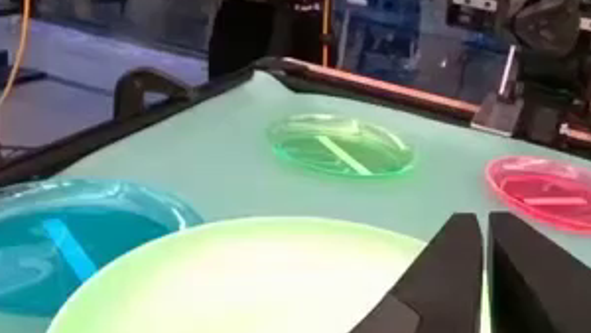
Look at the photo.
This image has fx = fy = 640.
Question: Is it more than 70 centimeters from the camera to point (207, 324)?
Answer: no

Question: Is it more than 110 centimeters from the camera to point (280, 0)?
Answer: yes

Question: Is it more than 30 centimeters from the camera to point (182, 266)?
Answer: yes

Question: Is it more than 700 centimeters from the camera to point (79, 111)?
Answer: no

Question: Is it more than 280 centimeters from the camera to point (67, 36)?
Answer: yes

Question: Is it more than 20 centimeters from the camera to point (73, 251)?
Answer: yes

